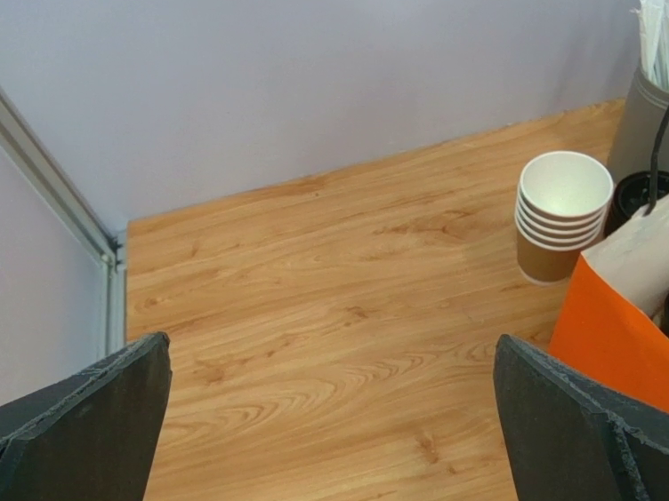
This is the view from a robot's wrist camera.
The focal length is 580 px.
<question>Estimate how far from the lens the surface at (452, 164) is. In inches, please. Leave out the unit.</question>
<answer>31.9</answer>
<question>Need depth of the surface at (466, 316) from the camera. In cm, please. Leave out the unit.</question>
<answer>66.8</answer>
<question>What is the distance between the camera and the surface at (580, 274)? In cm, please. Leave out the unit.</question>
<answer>39.4</answer>
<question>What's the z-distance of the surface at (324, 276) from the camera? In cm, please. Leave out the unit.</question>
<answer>73.1</answer>
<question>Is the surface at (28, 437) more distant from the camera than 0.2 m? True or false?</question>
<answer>False.</answer>
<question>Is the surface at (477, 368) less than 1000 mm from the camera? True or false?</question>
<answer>True.</answer>
